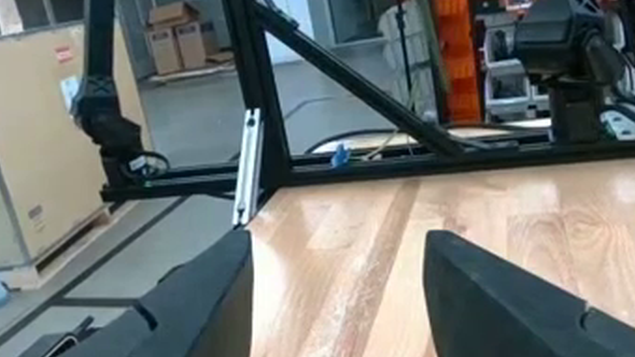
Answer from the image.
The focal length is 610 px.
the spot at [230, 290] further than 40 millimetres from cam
yes
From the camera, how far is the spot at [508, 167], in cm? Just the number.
69.1
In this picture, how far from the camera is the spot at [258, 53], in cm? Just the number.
72.6
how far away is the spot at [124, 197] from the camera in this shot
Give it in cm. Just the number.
86.0
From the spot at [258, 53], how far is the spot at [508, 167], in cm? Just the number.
32.1
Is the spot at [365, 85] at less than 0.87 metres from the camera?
yes
